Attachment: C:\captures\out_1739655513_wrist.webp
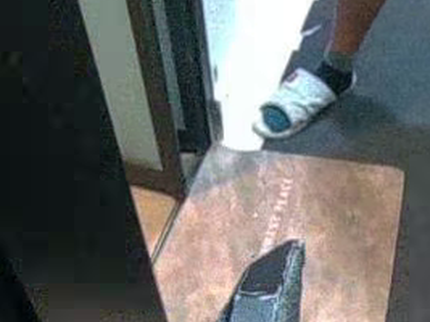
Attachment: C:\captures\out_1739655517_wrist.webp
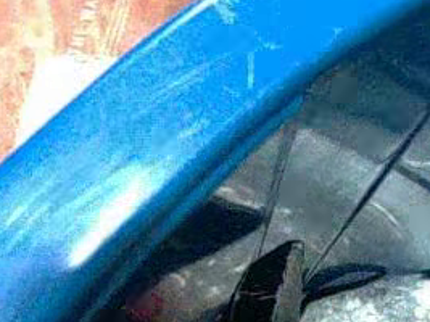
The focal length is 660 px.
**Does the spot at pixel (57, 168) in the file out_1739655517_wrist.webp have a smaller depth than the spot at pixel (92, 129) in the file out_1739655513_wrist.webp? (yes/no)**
yes

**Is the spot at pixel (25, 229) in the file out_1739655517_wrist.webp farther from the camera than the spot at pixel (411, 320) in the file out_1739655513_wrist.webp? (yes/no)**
no

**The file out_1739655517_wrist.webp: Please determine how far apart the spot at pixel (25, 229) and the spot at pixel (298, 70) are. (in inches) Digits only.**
1.4

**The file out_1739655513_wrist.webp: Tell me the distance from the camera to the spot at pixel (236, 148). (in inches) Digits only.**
48.6

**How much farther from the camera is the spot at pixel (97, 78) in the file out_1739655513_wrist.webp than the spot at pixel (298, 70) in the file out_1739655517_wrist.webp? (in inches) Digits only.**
8.6

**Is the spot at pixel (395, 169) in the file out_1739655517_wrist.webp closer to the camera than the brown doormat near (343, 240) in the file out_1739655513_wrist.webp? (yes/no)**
yes

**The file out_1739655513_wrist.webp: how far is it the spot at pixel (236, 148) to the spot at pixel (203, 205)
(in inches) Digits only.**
6.0

